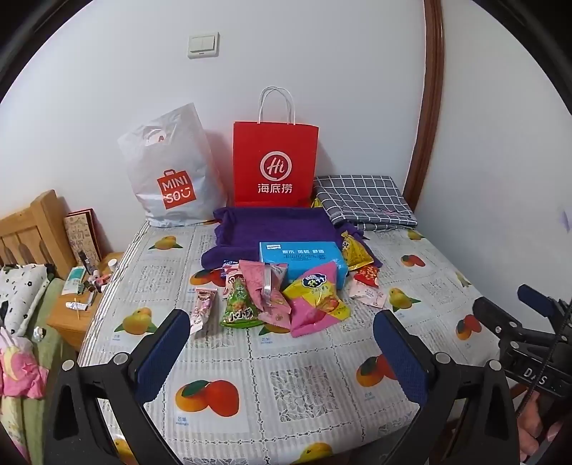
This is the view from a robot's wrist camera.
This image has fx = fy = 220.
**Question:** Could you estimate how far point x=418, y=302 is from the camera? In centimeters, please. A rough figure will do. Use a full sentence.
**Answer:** The distance from the camera to point x=418, y=302 is 38 cm.

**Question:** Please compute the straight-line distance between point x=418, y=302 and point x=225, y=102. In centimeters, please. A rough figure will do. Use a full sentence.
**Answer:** Between point x=418, y=302 and point x=225, y=102, the distance is 71 cm.

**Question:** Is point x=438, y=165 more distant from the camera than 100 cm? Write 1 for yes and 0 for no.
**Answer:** 0

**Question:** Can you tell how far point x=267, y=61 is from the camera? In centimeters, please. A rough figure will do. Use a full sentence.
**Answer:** The range from the camera to point x=267, y=61 is 46 cm.

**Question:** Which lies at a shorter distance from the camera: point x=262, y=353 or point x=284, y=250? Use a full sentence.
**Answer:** Of point x=262, y=353 and point x=284, y=250, nearest the camera position is point x=262, y=353.

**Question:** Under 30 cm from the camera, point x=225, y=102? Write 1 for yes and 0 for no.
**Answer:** 0

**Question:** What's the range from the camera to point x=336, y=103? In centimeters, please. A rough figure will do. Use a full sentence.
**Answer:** The range from the camera to point x=336, y=103 is 57 cm.

